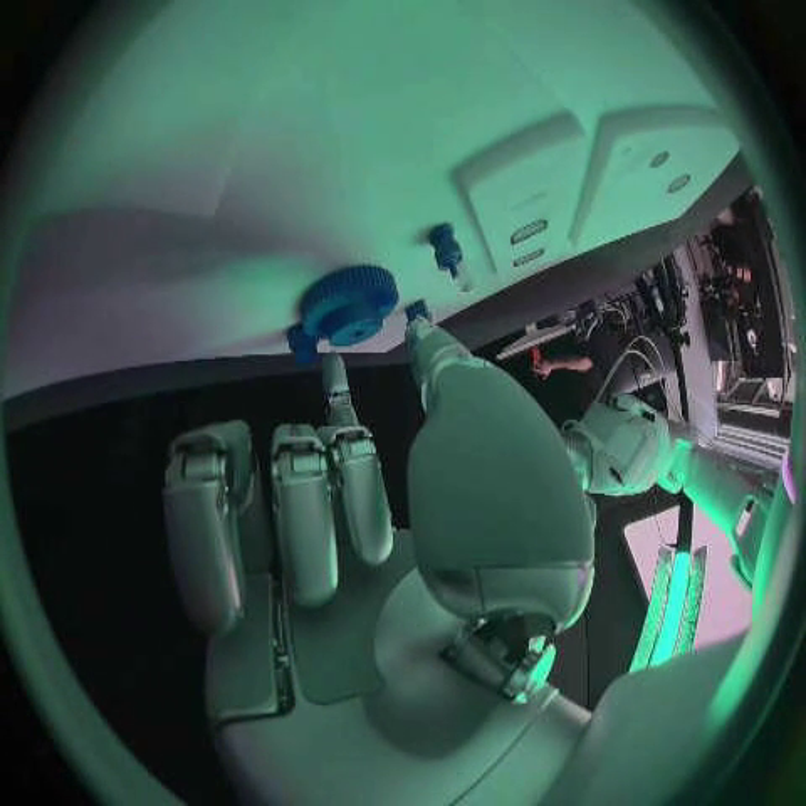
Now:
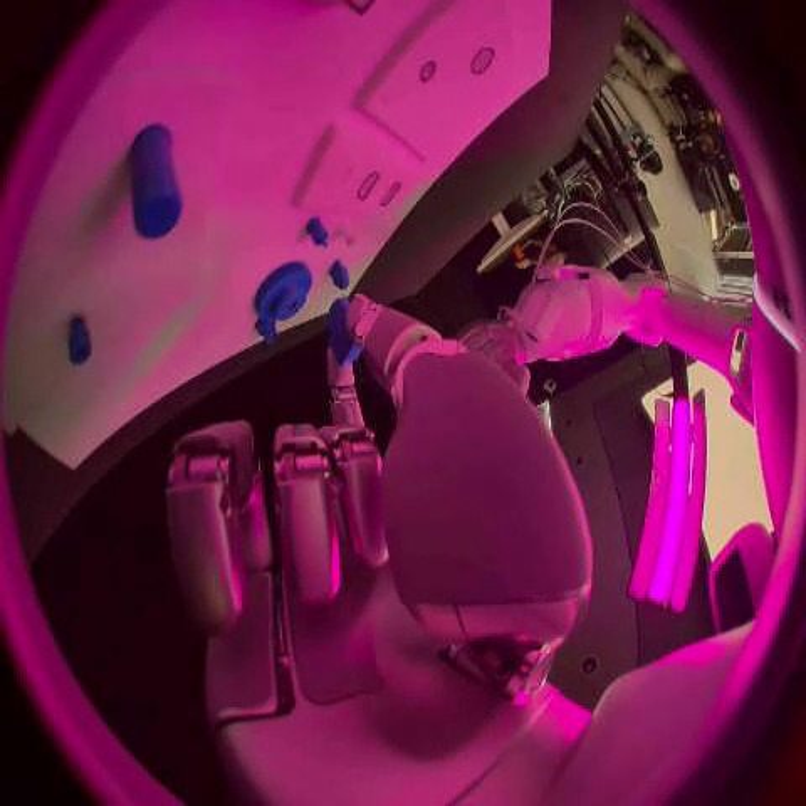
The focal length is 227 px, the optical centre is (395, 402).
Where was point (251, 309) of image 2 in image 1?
[292, 305]
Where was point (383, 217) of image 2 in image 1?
[493, 278]
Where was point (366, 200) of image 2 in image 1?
[512, 247]
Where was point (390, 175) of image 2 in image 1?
[547, 237]
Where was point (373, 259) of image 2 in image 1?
[446, 317]
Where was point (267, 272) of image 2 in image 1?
[345, 263]
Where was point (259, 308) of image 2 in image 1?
[306, 310]
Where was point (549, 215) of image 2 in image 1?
[576, 330]
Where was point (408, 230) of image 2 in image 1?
[492, 304]
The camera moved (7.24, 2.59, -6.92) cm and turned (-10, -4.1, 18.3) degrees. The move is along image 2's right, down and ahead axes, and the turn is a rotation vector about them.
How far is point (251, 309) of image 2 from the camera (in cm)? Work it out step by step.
Match in image 1: (292, 305)
Lens distortion: too large to triangulate
Depth by eye ≈ 18.3 cm
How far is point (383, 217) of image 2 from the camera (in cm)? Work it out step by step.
Match in image 1: (493, 278)
Lens distortion: too large to triangulate
Depth by eye ≈ 21.8 cm
